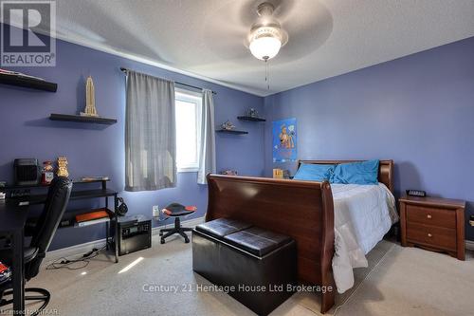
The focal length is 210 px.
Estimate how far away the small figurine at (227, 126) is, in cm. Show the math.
Endpoints: (220, 126), (235, 126)
Real size ≈ 26.4 cm
Size in the image = 235 - 220 = 15 px
Depth = focal length × real size / size in the image = 210 × 26.4 / 15 = 369.6 cm
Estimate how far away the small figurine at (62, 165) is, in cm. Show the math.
Endpoints: (62, 156), (62, 176)
Real size ≈ 22.5 cm
Size in the image = 176 - 156 = 20 px
Depth = focal length × real size / size in the image = 210 × 22.5 / 20 = 236.2 cm
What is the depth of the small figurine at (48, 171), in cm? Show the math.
Endpoints: (48, 160), (47, 184)
Real size ≈ 24.8 cm
Size in the image = √((48 - 47)² + (184 - 160)²) = 24 px
Depth = focal length × real size / size in the image = 210 × 24.8 / 24 = 217.0 cm
